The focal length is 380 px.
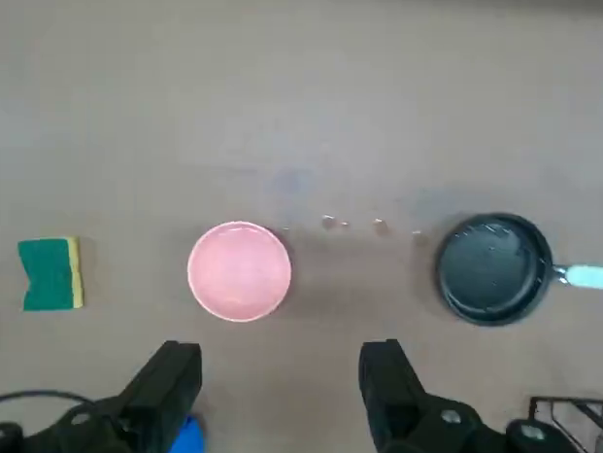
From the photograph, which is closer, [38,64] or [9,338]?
[38,64]

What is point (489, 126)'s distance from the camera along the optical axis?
527 mm

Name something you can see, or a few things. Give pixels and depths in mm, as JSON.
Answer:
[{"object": "black pan", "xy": [492, 268], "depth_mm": 547}, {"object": "pink bowl", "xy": [240, 270], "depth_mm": 532}, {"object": "sponge", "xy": [50, 274], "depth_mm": 538}]

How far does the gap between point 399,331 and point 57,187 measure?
54.0 centimetres

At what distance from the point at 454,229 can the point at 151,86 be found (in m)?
0.48

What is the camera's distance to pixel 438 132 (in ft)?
1.73

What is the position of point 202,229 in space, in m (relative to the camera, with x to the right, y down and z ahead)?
(-0.143, 0.005, 0.545)

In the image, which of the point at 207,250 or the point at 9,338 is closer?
the point at 207,250

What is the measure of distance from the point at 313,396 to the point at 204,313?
20.9 centimetres

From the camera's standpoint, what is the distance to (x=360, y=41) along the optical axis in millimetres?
515

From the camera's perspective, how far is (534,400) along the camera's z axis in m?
0.57

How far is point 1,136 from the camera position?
1.744ft

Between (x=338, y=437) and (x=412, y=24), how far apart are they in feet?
2.03

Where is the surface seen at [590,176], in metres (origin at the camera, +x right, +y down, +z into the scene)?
(0.419, -0.073, 0.534)

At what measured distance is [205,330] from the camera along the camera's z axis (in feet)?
1.84

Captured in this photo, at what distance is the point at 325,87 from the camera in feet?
1.71

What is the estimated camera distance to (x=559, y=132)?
52.7 cm

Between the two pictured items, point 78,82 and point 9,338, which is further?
point 9,338
